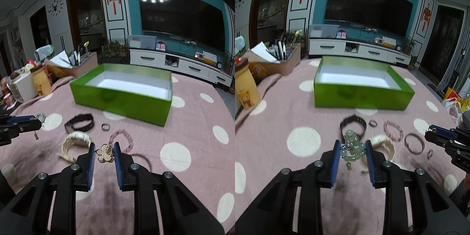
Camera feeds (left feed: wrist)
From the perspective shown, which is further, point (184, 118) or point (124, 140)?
point (184, 118)

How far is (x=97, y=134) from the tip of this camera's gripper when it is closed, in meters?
0.122

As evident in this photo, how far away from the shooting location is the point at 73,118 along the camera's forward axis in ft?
0.862

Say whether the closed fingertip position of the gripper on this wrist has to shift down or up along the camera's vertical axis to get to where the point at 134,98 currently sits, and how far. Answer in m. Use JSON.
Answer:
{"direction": "up", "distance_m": 0.076}

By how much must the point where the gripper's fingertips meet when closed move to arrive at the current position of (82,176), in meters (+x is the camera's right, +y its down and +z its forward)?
(-0.010, 0.005, -0.062)

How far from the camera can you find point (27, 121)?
0.131m

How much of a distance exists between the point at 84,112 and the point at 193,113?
0.332m

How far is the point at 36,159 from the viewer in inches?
7.47

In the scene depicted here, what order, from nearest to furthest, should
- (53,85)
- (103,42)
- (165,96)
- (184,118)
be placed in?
(184,118)
(165,96)
(53,85)
(103,42)

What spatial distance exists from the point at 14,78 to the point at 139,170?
566 mm

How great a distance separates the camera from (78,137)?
0.628 feet

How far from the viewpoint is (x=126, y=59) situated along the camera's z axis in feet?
6.159

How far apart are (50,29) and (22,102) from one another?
9.983ft

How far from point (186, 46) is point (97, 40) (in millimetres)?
2880

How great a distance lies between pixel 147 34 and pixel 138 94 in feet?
6.733

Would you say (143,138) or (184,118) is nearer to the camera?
(143,138)

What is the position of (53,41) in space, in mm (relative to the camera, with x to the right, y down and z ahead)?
(-1684, -2121, 2134)

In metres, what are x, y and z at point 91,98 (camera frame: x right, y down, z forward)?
(-0.071, -0.051, 0.295)

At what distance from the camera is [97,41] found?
3.092 metres

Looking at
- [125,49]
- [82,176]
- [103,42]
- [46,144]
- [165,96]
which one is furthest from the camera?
[103,42]

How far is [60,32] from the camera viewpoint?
191.6cm

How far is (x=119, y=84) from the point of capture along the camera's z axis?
0.425 m

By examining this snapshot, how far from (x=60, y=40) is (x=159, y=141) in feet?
10.389

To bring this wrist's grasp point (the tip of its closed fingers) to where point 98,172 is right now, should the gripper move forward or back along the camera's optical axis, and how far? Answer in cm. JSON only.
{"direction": "forward", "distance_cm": 5.1}

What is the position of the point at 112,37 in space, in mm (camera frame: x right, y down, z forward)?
(-49, -1565, 1786)

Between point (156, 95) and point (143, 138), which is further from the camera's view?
point (156, 95)

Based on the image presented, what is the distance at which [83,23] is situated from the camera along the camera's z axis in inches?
113.15
